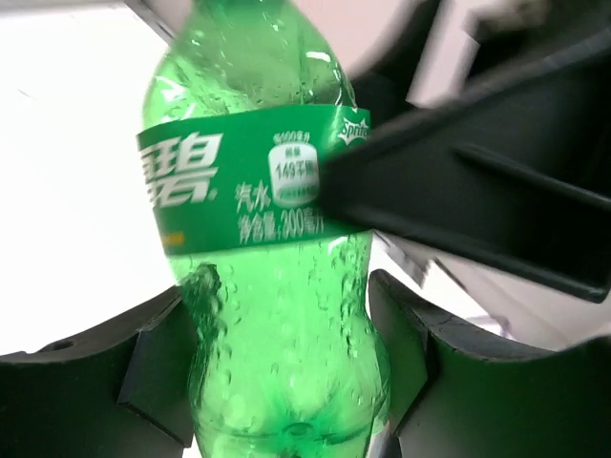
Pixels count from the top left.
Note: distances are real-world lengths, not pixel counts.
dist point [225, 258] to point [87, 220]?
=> About 36.3 cm.
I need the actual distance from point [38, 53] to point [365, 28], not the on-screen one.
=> About 44.3 cm.
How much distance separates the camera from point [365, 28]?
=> About 56.7 cm.
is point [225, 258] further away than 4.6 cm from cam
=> Yes.
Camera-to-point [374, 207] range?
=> About 8.3 cm.
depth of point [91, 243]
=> About 37.6 cm.
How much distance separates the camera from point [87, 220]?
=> About 38.5 cm.
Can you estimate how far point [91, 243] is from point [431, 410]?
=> About 39.0 cm.
